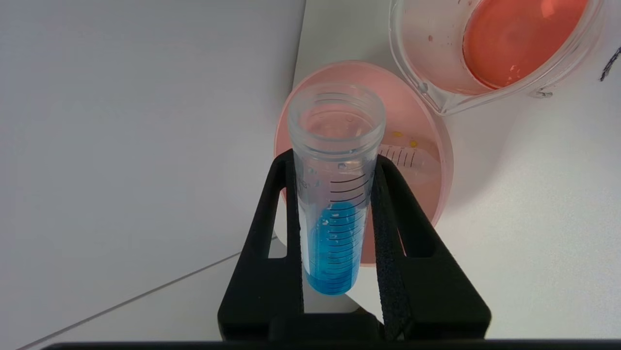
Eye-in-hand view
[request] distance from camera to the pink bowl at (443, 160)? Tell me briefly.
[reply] The camera is 17.8 cm from the pink bowl at (443, 160).
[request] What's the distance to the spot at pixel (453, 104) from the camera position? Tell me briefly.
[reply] 14.5 cm or so.
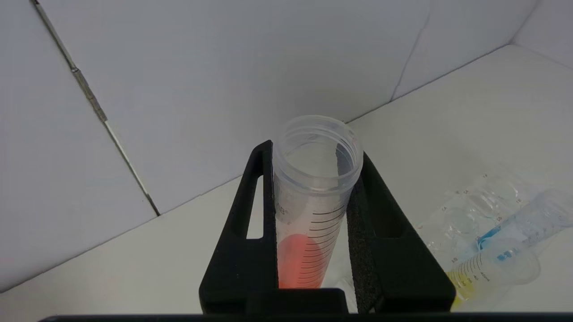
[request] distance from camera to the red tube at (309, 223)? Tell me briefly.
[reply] The camera is 10.9 cm from the red tube at (309, 223).
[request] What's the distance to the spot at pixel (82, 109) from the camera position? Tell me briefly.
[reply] 20.3 cm or so.
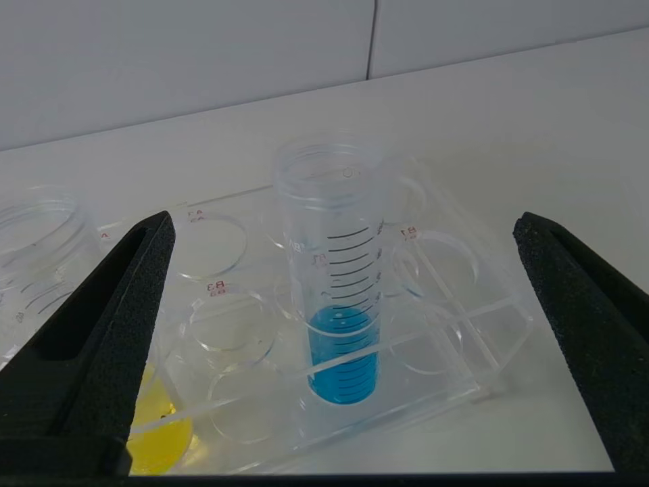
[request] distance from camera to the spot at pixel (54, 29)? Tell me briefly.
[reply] The camera is 25.1 cm from the spot at pixel (54, 29).
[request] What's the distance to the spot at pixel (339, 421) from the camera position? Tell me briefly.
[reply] 18.7 cm or so.
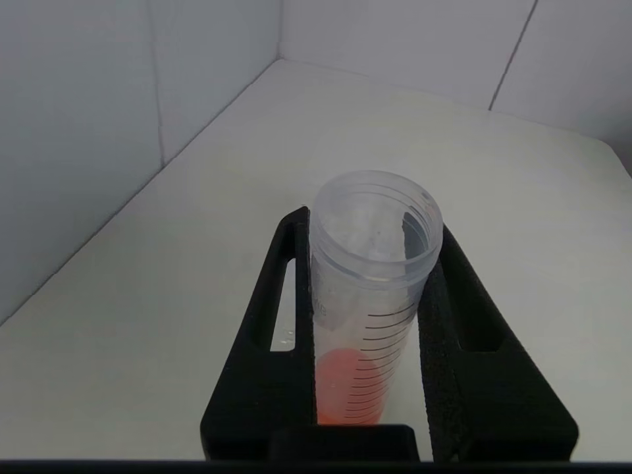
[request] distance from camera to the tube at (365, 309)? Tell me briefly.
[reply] The camera is 10.3 cm from the tube at (365, 309).
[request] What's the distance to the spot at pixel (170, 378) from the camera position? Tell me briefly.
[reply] 28.8 cm or so.
